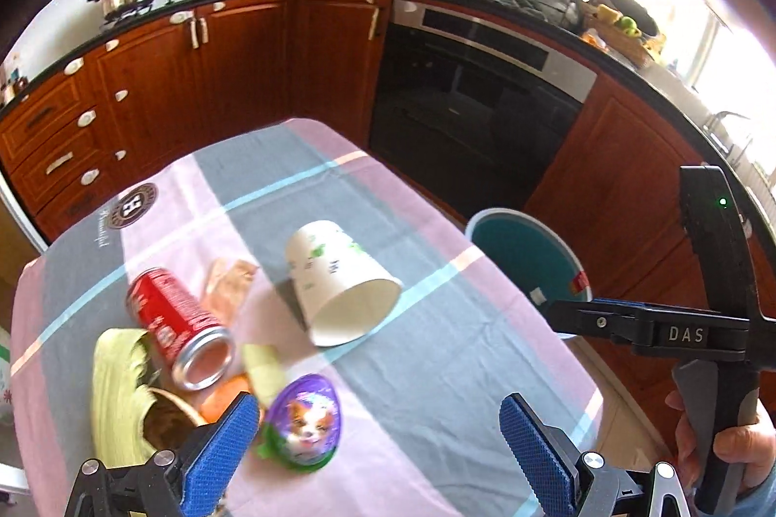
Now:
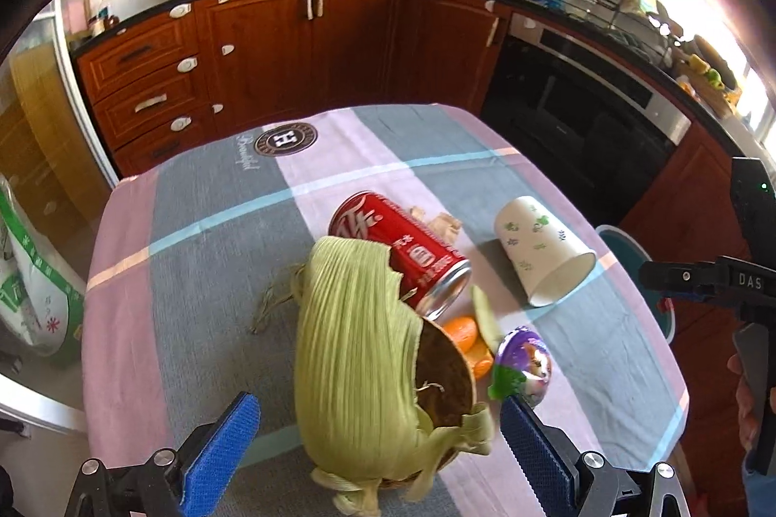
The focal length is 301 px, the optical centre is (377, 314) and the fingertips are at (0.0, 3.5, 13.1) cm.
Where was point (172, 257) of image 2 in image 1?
[54, 345]
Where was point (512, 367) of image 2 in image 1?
[276, 426]
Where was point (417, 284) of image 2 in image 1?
[166, 364]
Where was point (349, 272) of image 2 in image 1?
[107, 367]
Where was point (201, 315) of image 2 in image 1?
[74, 393]
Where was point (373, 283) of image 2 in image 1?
[117, 376]
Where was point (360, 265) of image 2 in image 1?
[113, 358]
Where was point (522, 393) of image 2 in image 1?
[288, 454]
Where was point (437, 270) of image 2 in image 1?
[175, 349]
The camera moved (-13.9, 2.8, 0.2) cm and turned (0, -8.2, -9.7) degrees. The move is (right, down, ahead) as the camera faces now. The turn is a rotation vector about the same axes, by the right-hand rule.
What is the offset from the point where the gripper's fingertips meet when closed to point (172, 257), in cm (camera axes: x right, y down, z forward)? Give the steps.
Match in image 1: (54, 345)
Lens distortion: large, but it has little effect on this depth
Corrected for the turn = (54, 345) rotated by (0, 8.2, 9.7) degrees = (134, 296)
Disparity in y = 296 - 257 = 39 px
Pixels from centre = 296 - 314 = -18 px
Depth = (focal length * move down - pixels from centre * move ahead) / disparity = (301 * 2.8 - (-18) * 0.2) / 39 = (842.8 - (-3.6)) / 39 = 846.4 / 39 = 21.7 cm
Right of the camera ≈ -18.1 cm
Down from the camera ≈ -5.0 cm
Offset = (right, down, depth) - fingertips = (-18.1, -5.0, 21.7) - (0.0, 3.5, 13.1) = (-18.1, -8.5, 8.6) cm
Between the fingers? no
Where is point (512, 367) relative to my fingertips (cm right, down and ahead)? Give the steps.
Match in image 1: (276, 426)
Lens distortion: too large to triangulate
Depth ≈ 18.0 cm
Right of the camera ≈ 8.8 cm
Down from the camera ≈ 3.4 cm
Offset = (right, down, depth) - fingertips = (8.8, 3.4, 18.0) - (0.0, 3.5, 13.1) = (8.8, -0.1, 4.9) cm
Between the fingers? no
